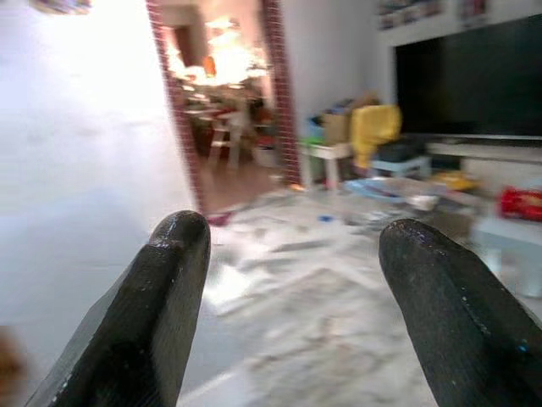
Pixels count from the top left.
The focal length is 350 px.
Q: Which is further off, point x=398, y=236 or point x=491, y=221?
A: Point x=491, y=221 is the more distant one.
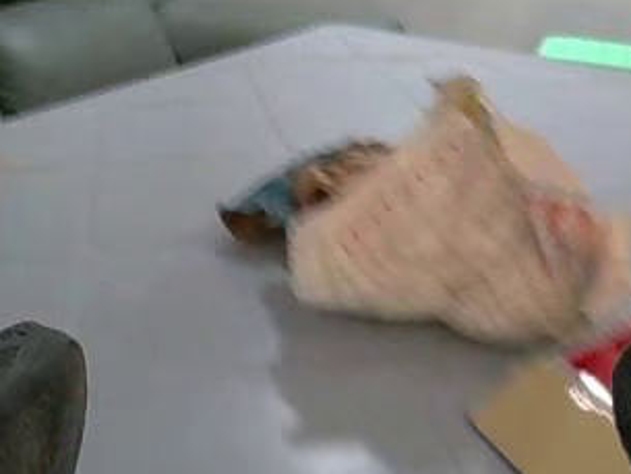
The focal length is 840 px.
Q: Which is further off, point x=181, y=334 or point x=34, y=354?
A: Point x=181, y=334 is the more distant one.
